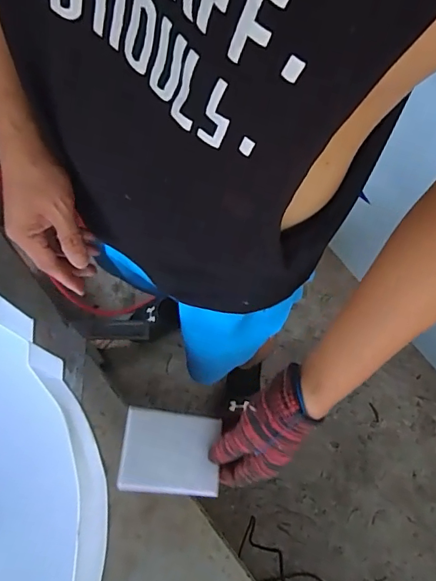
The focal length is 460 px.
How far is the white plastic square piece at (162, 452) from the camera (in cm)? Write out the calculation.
Edges: (118, 469), (218, 469)
Actual size ≈ 10.6 cm
Size in the image = 218 - 118 = 100 px
Depth = focal length · actual size / size in the image = 460 · 10.6 / 100 = 48.8 cm
